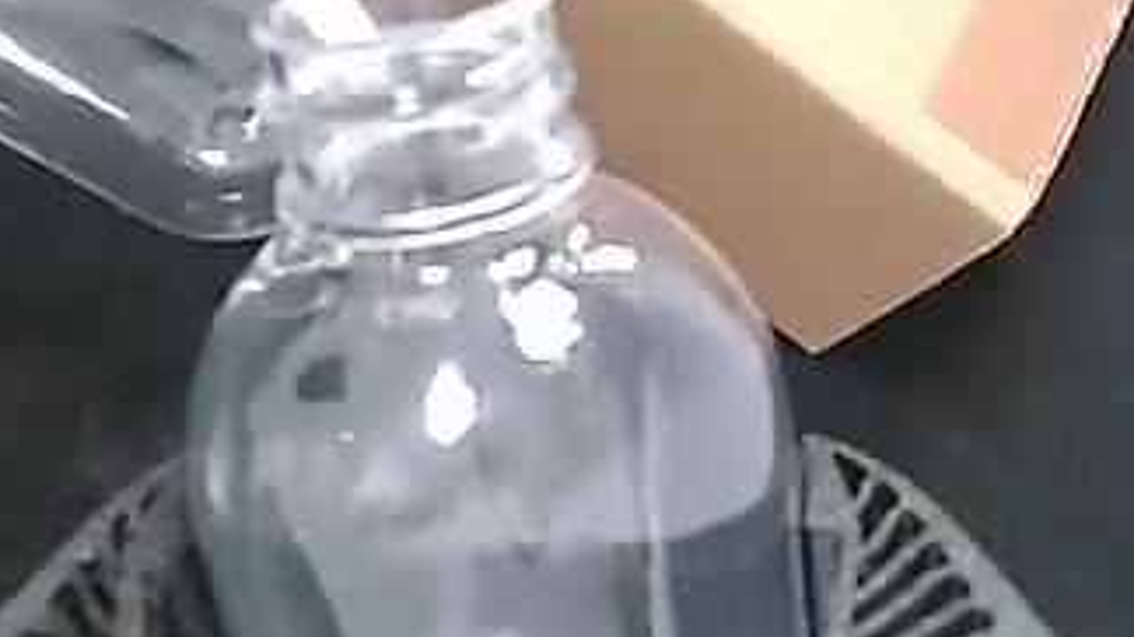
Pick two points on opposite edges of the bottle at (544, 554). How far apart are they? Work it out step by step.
Actual size ≈ 4.3 cm
Edges: (207, 567), (798, 546)
Size in pixels = √((798 - 207)² + (567 - 546)²) = 591 px
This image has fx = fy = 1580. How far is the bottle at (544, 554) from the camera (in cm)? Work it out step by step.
Distance = focal length × actual size / size in pixels = 1580 × 4.3 / 591 = 11.5 cm
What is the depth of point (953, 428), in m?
0.26
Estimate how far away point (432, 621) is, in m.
0.11
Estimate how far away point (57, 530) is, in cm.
20.2
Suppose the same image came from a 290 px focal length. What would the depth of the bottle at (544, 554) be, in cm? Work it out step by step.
Distance = focal length × actual size / size in pixels = 290 × 4.3 / 591 = 2.1 cm
